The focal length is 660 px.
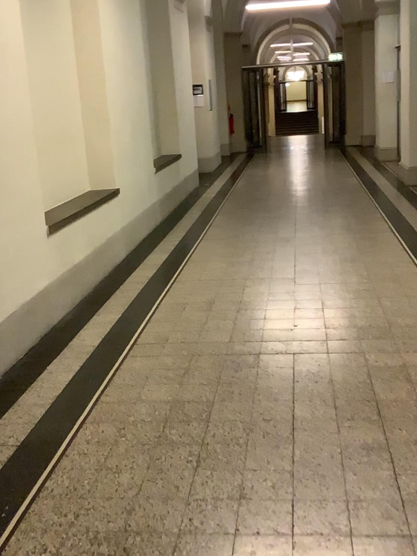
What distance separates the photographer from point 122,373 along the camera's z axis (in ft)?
12.4

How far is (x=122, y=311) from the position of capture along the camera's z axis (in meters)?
4.84

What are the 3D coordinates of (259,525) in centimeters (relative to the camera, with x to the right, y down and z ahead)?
(18, 88, 242)

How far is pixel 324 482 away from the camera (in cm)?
264

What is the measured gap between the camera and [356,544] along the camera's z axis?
229cm

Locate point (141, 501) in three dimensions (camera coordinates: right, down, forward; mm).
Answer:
(-256, 850, 2614)

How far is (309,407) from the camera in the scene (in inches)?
127

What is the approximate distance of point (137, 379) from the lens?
12.1ft

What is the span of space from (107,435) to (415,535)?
4.68ft

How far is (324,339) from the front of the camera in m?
4.06

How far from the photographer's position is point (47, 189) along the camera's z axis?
4753 mm

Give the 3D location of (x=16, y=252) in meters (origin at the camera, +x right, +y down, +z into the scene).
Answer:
(-1.20, -0.16, 4.17)

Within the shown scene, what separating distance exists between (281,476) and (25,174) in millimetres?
2654

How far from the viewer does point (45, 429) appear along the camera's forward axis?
10.6 ft

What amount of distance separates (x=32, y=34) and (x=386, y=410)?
344 cm
